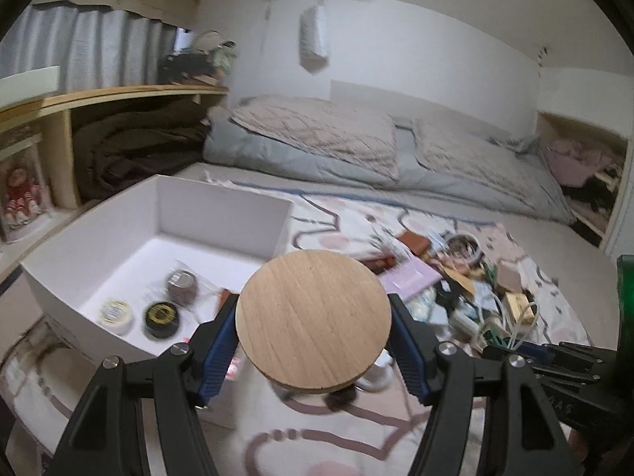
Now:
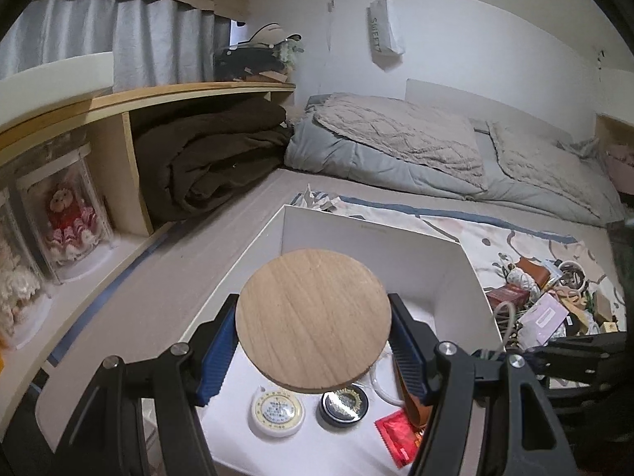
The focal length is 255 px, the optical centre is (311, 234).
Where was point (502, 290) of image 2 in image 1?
[364, 254]
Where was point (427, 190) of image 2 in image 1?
[331, 179]
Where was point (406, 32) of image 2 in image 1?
[335, 36]
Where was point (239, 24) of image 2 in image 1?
[186, 31]
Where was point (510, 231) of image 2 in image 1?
[403, 211]
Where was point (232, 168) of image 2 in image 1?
[147, 157]
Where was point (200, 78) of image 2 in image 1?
[142, 81]
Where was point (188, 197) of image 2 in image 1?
[105, 176]
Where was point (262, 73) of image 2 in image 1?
[196, 77]
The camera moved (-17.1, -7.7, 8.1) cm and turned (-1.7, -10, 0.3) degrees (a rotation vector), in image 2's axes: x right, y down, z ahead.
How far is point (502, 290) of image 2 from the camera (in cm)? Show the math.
Match in image 1: (364, 254)
Lens distortion: too large to triangulate
Depth by eye: about 34.7 cm
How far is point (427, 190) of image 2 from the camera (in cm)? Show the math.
Match in image 1: (331, 179)
Lens distortion: too large to triangulate
Depth by eye: about 80.9 cm
